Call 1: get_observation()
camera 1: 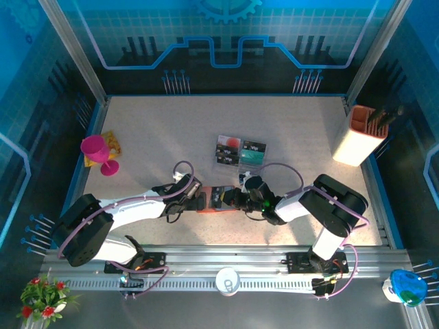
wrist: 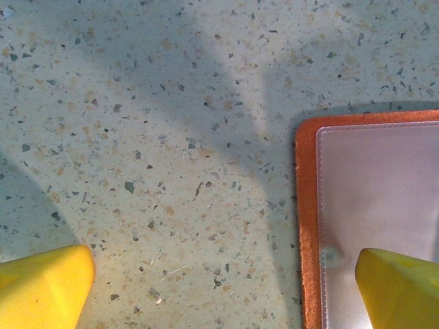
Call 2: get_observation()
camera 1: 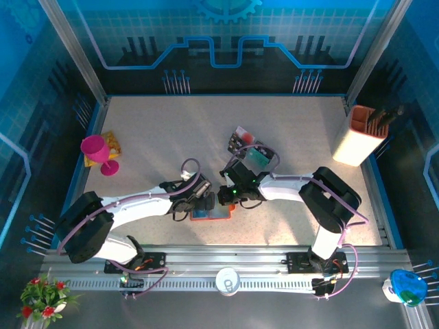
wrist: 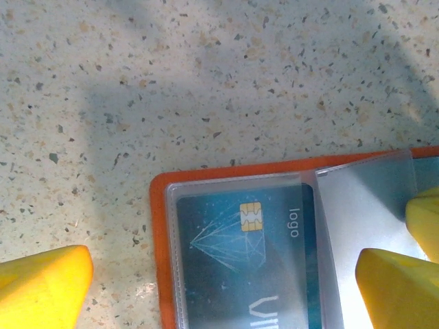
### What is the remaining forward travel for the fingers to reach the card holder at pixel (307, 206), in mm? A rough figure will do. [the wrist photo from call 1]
16 millimetres

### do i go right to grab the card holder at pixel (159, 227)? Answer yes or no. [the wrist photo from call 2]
no

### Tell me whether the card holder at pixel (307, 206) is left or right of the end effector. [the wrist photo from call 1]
right

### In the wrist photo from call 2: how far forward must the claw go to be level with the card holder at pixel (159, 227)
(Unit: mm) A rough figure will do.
20 millimetres

